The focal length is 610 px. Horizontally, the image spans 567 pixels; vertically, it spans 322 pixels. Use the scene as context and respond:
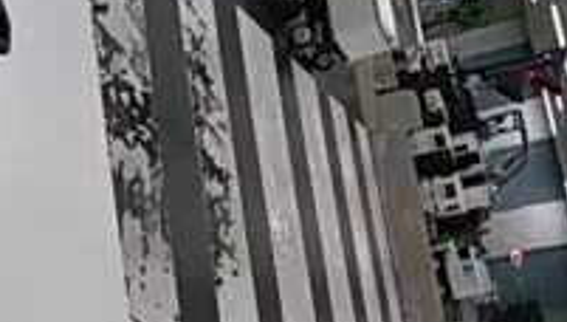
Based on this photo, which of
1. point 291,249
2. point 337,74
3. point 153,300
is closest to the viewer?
point 153,300

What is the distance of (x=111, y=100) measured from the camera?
2142mm

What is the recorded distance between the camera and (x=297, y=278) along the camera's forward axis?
3.547m

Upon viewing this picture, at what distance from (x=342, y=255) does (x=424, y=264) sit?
282.0cm

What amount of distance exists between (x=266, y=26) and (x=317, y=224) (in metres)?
1.353

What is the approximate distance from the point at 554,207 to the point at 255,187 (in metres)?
12.153

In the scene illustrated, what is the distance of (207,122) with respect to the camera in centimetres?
287.1

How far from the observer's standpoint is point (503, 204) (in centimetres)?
1419.3

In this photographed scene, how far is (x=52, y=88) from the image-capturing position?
648mm

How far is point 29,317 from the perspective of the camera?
0.535 m

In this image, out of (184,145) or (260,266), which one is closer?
(184,145)

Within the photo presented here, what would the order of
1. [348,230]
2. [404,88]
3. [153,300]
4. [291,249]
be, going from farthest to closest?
[404,88], [348,230], [291,249], [153,300]

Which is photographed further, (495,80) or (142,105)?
(495,80)

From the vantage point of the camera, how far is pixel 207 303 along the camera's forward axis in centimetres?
245.4

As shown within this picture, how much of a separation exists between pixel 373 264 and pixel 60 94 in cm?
510.5

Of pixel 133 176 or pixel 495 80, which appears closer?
pixel 133 176

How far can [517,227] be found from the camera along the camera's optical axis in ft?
45.935

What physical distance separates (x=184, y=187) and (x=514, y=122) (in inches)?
426.41

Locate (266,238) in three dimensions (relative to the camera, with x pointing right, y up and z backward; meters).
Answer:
(-0.095, -0.413, -3.237)

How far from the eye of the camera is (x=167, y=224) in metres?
2.307

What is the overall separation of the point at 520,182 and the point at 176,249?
13.131 m

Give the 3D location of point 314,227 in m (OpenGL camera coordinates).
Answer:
(0.199, -0.446, -4.098)

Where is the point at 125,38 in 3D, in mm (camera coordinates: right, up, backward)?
(-605, 466, -2333)
